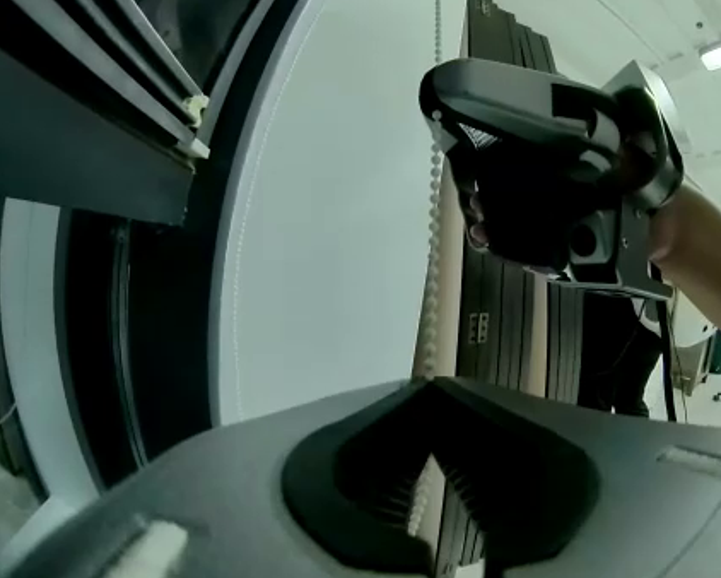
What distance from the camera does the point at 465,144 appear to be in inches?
4.46

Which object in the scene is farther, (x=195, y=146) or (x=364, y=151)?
(x=364, y=151)

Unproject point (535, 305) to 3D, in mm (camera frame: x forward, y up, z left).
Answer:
(464, -44, -365)

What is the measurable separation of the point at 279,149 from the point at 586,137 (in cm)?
30.2

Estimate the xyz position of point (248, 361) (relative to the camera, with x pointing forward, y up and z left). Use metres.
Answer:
(0.308, -0.087, 0.135)

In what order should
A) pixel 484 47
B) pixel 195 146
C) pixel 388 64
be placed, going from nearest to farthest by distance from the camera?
pixel 195 146 → pixel 388 64 → pixel 484 47

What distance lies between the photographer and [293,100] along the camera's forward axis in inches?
10.71

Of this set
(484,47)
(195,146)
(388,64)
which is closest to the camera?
(195,146)

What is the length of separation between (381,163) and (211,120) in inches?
7.76

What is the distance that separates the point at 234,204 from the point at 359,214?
14.5cm

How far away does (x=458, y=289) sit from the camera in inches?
15.09

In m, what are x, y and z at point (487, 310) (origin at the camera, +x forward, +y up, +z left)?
(0.404, -0.041, -0.215)

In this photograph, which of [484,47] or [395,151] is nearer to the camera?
[395,151]

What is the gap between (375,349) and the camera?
1.043 ft

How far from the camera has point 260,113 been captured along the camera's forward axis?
0.896 feet

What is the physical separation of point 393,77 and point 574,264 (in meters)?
0.327

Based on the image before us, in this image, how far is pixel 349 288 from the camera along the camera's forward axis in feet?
0.981

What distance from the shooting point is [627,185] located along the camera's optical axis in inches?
3.04

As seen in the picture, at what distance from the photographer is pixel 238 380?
30.9 cm

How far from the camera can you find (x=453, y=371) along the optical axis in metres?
0.396

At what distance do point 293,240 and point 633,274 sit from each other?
12.01 inches

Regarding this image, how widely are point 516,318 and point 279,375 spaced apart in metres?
0.420

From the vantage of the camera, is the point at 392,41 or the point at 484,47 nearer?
the point at 392,41
